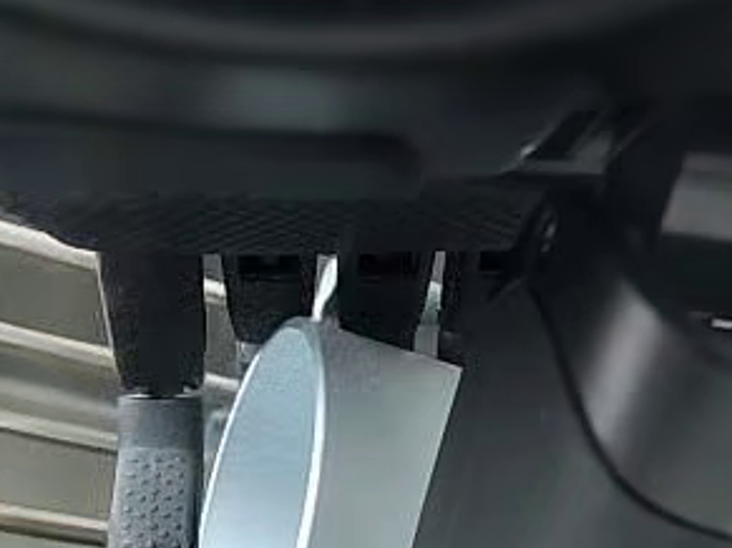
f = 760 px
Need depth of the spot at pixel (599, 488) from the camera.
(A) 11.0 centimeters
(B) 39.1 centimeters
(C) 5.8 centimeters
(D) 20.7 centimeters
(C)

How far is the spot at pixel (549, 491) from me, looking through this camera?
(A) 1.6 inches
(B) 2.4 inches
(B)

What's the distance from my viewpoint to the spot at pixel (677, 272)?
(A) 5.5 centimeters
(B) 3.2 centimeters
(A)

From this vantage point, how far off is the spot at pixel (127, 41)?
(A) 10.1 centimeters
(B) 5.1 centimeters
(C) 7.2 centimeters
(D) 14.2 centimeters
(B)

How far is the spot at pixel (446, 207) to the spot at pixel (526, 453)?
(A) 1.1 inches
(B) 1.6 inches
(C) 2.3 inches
(A)

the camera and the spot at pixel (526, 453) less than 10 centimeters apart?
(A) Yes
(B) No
(A)

